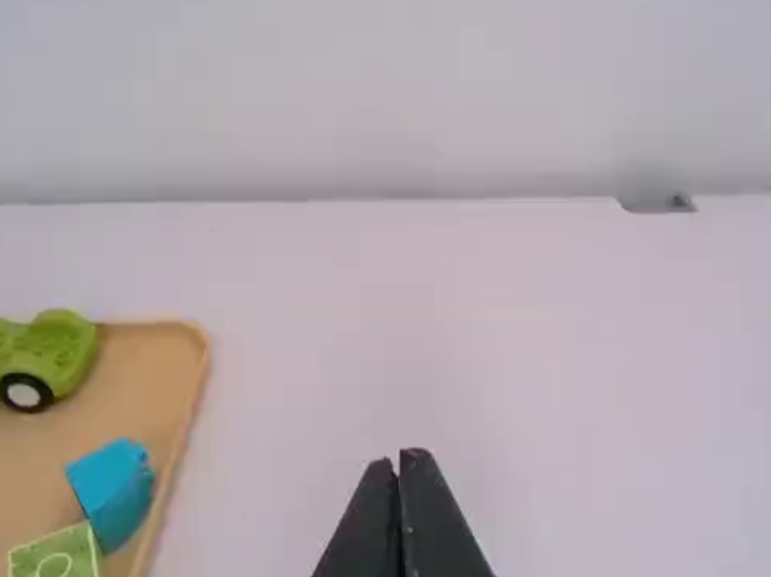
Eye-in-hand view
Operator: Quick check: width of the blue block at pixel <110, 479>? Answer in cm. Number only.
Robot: 3.4
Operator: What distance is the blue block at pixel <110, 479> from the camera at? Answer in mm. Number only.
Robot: 274
